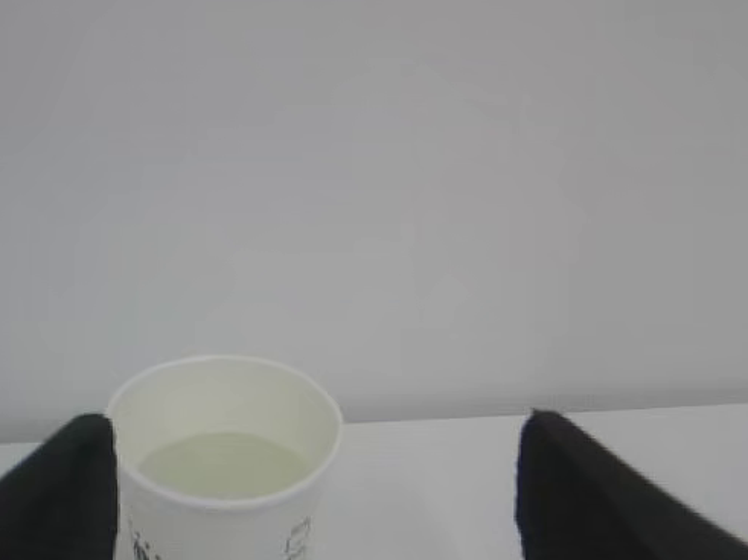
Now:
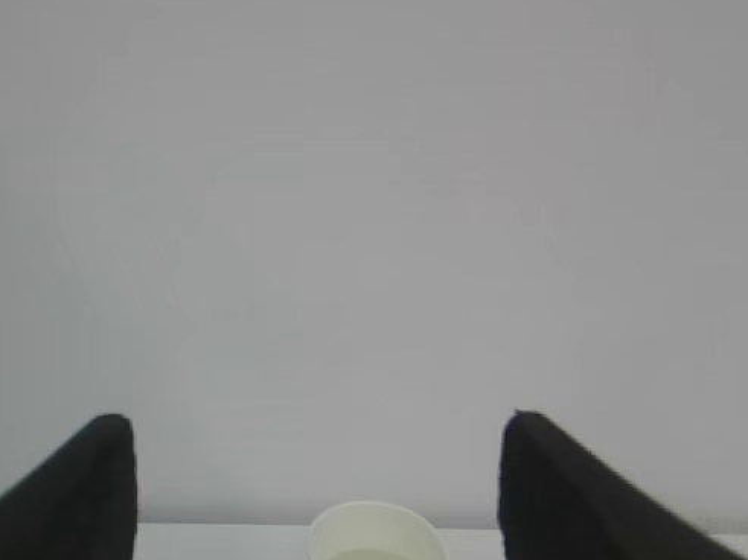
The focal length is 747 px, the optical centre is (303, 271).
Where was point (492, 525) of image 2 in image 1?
[388, 421]
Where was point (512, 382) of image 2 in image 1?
[414, 212]
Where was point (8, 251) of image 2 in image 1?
out of view
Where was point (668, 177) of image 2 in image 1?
out of view
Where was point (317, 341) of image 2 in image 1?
[134, 152]
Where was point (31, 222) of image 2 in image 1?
out of view
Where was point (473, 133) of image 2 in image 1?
out of view
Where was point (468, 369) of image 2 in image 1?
[355, 193]
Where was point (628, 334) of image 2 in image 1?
[565, 133]
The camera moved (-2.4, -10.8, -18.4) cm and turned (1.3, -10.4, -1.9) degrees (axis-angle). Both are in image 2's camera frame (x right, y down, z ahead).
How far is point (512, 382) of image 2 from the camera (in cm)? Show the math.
Match in image 1: (414, 212)
Lens distortion: small
With the camera's turn undone = (414, 212) rotated by (-1.3, 10.4, 1.9) degrees = (559, 233)
Parallax in y = 233 − 382 = -149 px
Pixels from centre = 233 − 271 = -38 px
Depth = (focal length × move down − pixels from centre × move ahead) / parallax = (747 × (-10.8) − (-38) × (-18.4)) / (-149) = (-8067.6 − 699.2) / (-149) = -8766.8 / (-149) = 58.8 cm
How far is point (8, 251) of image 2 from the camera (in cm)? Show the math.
Match in image 1: out of view, so can't triangulate
Depth by eye ≈ 54.9 cm
